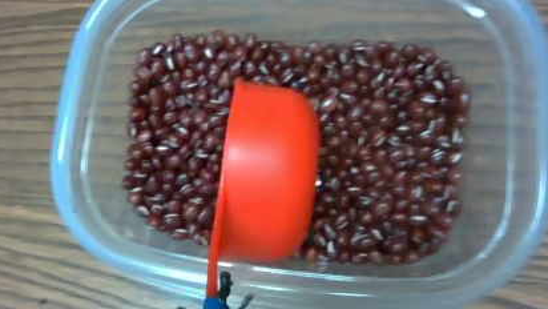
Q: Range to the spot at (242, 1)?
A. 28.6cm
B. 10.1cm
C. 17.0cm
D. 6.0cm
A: C.
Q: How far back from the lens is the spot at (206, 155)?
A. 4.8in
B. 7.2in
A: B.
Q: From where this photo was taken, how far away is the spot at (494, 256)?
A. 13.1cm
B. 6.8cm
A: A.
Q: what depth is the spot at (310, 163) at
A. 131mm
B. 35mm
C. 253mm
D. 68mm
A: A.
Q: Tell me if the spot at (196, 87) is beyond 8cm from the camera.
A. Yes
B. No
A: A.
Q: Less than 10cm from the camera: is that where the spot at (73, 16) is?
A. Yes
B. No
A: B.
